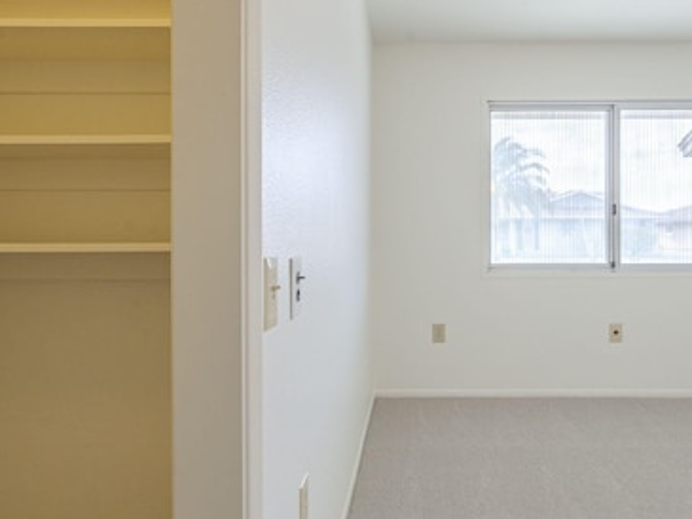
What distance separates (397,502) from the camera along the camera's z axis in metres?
2.49

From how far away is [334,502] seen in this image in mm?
2059

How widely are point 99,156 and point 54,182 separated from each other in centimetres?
18

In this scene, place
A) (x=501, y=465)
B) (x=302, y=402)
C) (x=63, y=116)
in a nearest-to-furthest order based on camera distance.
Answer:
(x=302, y=402), (x=63, y=116), (x=501, y=465)

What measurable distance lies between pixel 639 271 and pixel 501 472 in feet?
6.57

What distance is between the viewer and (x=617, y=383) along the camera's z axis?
404 cm

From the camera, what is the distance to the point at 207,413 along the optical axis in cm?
96

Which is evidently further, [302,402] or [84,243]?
[84,243]

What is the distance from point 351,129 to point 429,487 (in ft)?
5.10

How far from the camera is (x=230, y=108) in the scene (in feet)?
3.07

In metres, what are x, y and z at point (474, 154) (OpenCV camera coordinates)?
(0.87, -0.71, 4.12)

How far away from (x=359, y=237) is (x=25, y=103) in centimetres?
154

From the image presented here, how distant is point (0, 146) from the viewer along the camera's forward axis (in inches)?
65.7

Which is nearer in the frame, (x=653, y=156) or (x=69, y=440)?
(x=69, y=440)

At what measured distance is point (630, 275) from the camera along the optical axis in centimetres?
403

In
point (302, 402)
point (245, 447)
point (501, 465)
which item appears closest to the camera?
point (245, 447)

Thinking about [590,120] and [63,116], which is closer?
[63,116]

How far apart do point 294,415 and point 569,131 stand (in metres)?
3.44

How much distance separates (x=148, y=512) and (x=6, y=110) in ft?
4.07

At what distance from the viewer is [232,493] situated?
0.96 meters

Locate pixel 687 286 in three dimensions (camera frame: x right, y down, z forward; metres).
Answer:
(2.29, 0.18, 3.99)

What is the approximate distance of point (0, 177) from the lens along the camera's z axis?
189 centimetres

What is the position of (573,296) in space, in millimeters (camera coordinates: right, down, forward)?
(1532, 247, 4072)
